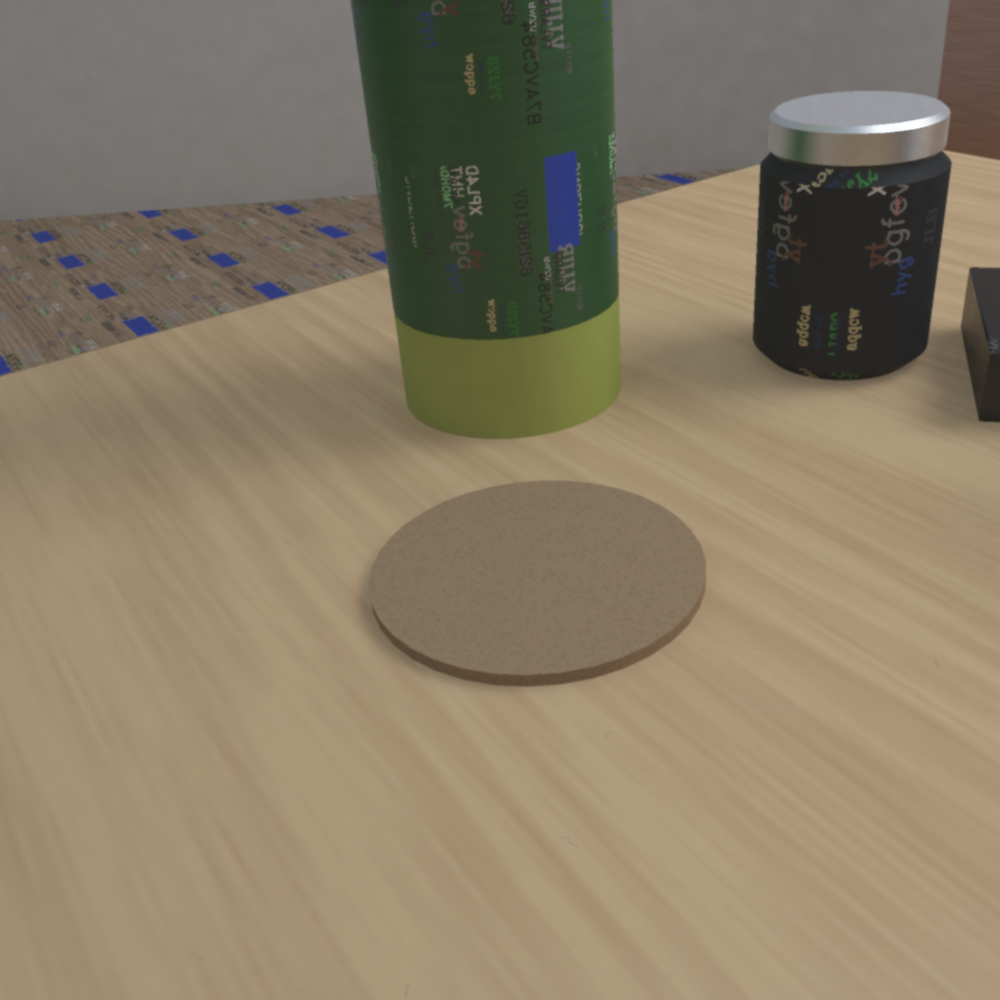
the spot at (576, 423) camera distance: 40.7 cm
camera range to the spot at (434, 88): 34.1 cm
depth of the jar at (850, 232): 38.6 cm
the spot at (57, 195) distance to camera: 346.0 cm
